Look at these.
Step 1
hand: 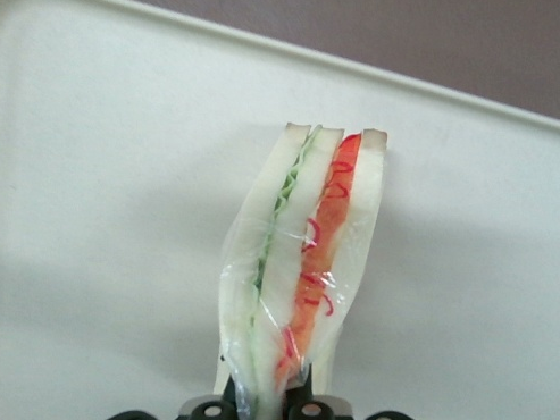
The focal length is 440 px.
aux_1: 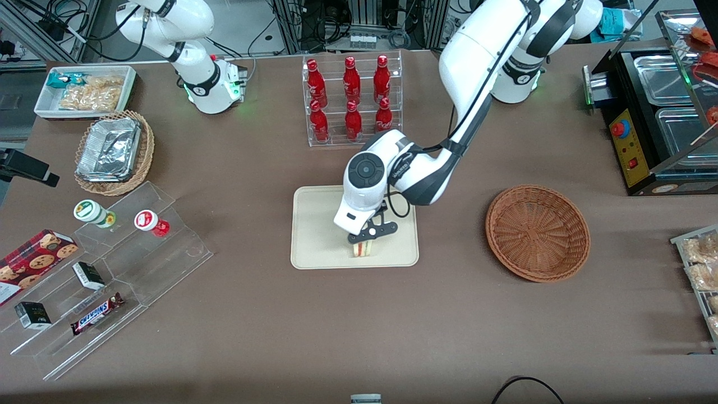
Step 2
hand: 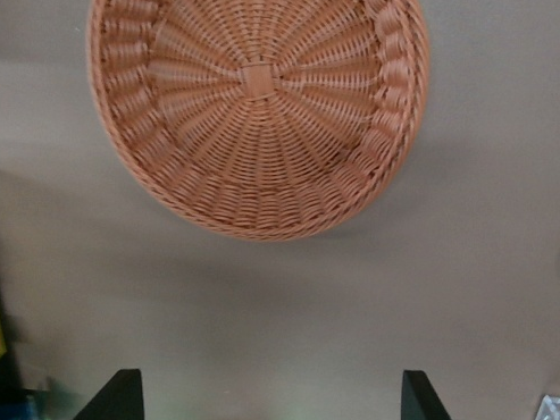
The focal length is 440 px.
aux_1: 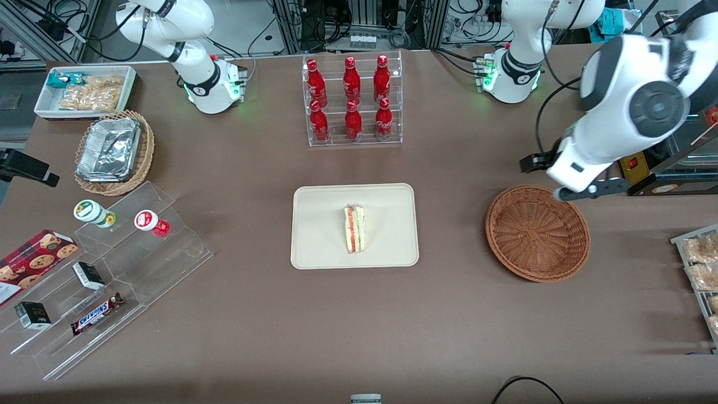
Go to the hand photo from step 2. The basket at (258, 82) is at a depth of 0.42 m.
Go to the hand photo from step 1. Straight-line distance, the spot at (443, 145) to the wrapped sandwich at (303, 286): 0.13 m.
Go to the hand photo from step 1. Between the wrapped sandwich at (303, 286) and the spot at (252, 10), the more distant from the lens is the spot at (252, 10).
